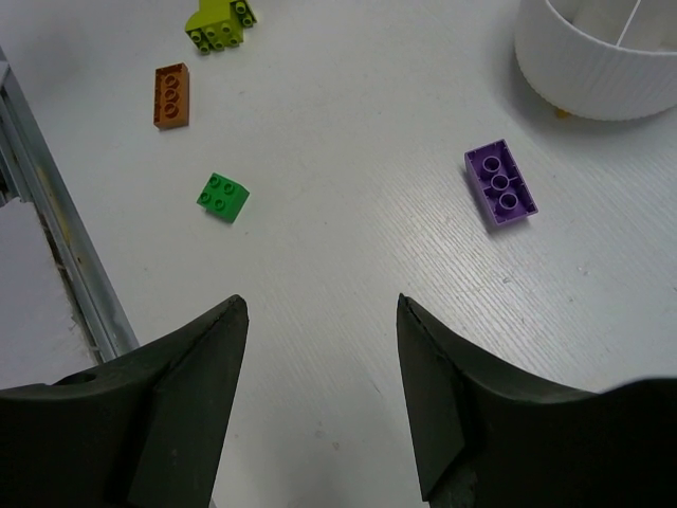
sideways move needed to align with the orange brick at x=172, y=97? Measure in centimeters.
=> Left: 15.9 cm.
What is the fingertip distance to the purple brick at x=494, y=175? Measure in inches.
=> ~8.9 in.
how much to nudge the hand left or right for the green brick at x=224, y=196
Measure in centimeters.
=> Left: 9.5 cm.
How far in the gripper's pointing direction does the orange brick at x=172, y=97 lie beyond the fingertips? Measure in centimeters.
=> ~29.8 cm.
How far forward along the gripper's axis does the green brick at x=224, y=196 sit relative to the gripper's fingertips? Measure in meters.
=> ~0.190 m.
